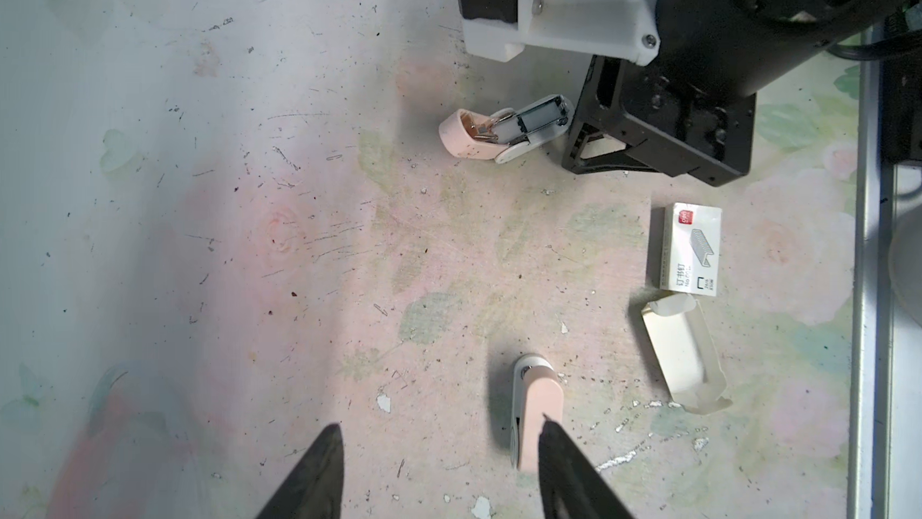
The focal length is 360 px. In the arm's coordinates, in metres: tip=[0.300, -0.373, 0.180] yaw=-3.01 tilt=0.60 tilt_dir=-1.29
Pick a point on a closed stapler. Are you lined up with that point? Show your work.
Closed stapler: pixel (535, 397)
Spot straight below the gripper: (459, 333)
Error right in the picture ≈ 0.047 m
Error up in the picture ≈ -0.031 m
Picture right, in the arm's axes = (cos(yaw), sin(yaw)) = (cos(-3.01), sin(-3.01)) = (-0.991, -0.131)
Picture up, in the arm's axes = (-sin(yaw), cos(yaw)) = (0.131, -0.991)
Move = error right * picture right + error up * picture up = 0.047 * (-0.991, -0.131) + (-0.031) * (0.131, -0.991) = (-0.051, 0.025) m
New position = tip + move = (0.300, -0.373) + (-0.051, 0.025) = (0.249, -0.348) m
Length of the move = sqrt((-0.051)^2 + 0.025^2) = 0.057 m
Lined up (within 0.02 m)? 0.057 >= 0.02, so no
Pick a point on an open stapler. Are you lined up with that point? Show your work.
Open stapler: pixel (507, 130)
Spot straight below the gripper: (459, 333)
Error right in the picture ≈ 0.034 m
Error up in the picture ≈ 0.126 m
Picture right, in the arm's axes = (cos(yaw), sin(yaw)) = (cos(-3.01), sin(-3.01)) = (-0.991, -0.131)
Picture up, in the arm's axes = (-sin(yaw), cos(yaw)) = (0.131, -0.991)
Move = error right * picture right + error up * picture up = 0.034 * (-0.991, -0.131) + 0.126 * (0.131, -0.991) = (-0.017, -0.129) m
New position = tip + move = (0.300, -0.373) + (-0.017, -0.129) = (0.283, -0.502) m
Length of the move = sqrt((-0.017)^2 + (-0.129)^2) = 0.130 m
Lined up (within 0.02 m)? 0.130 >= 0.02, so no
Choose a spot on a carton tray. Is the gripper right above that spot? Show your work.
Carton tray: pixel (683, 363)
Spot straight below the gripper: (459, 333)
Error right in the picture ≈ 0.146 m
Error up in the picture ≈ -0.015 m
Picture right, in the arm's axes = (cos(yaw), sin(yaw)) = (cos(-3.01), sin(-3.01)) = (-0.991, -0.131)
Picture up, in the arm's axes = (-sin(yaw), cos(yaw)) = (0.131, -0.991)
Move = error right * picture right + error up * picture up = 0.146 * (-0.991, -0.131) + (-0.015) * (0.131, -0.991) = (-0.147, -0.004) m
New position = tip + move = (0.300, -0.373) + (-0.147, -0.004) = (0.153, -0.377) m
Length of the move = sqrt((-0.147)^2 + (-0.004)^2) = 0.147 m
Lined up (within 0.02 m)? 0.147 >= 0.02, so no
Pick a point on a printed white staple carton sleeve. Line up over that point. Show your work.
Printed white staple carton sleeve: pixel (689, 248)
Spot straight below the gripper: (459, 333)
Error right in the picture ≈ 0.151 m
Error up in the picture ≈ 0.054 m
Picture right, in the arm's axes = (cos(yaw), sin(yaw)) = (cos(-3.01), sin(-3.01)) = (-0.991, -0.131)
Picture up, in the arm's axes = (-sin(yaw), cos(yaw)) = (0.131, -0.991)
Move = error right * picture right + error up * picture up = 0.151 * (-0.991, -0.131) + 0.054 * (0.131, -0.991) = (-0.143, -0.073) m
New position = tip + move = (0.300, -0.373) + (-0.143, -0.073) = (0.157, -0.446) m
Length of the move = sqrt((-0.143)^2 + (-0.073)^2) = 0.161 m
Lined up before moving (within 0.02 m)? 0.161 >= 0.02, so no
